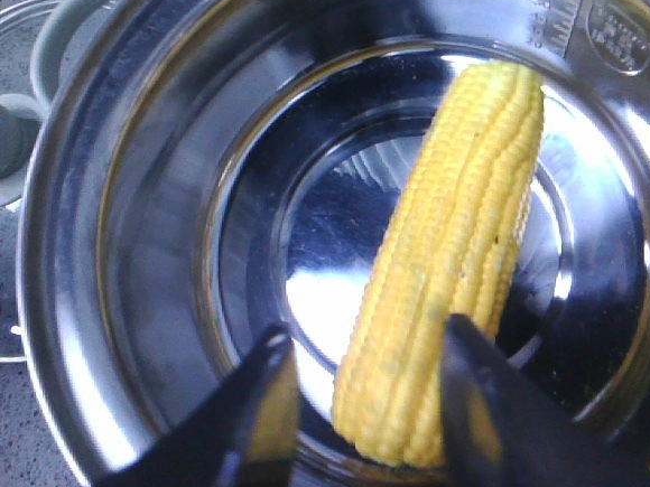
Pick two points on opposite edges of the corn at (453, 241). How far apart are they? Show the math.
Real size ≈ 13.5 cm
Opposite edges: (380, 461), (514, 64)
Apparent size = √((514 − 380)² + (461 − 64)²) = 419 px
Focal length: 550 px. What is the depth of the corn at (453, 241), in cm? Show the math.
Depth = focal length × real size ÷ apparent size = 550 × 13.5 ÷ 419 = 17.7 cm
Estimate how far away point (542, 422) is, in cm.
7.6
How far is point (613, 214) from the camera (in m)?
0.209
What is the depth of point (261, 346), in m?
0.102
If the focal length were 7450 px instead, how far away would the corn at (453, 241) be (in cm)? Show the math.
Depth = focal length × real size ÷ apparent size = 7450 × 13.5 ÷ 419 = 240.0 cm
